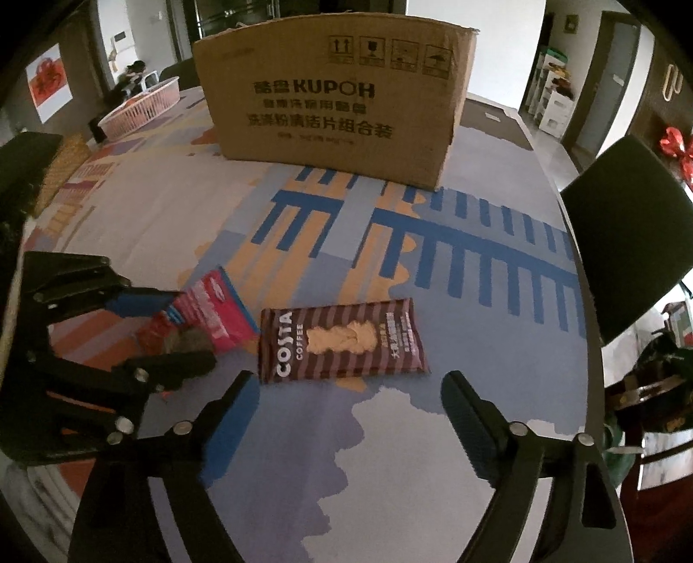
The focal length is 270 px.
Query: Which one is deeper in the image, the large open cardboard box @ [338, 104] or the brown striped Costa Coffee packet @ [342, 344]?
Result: the large open cardboard box
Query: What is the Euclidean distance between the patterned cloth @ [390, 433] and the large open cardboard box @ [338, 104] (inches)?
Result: approx. 8.9 in
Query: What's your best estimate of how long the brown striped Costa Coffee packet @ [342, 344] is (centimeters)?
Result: approx. 9.1 cm
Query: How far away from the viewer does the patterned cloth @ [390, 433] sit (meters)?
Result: approx. 0.128 m
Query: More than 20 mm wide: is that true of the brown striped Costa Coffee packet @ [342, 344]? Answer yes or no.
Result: yes
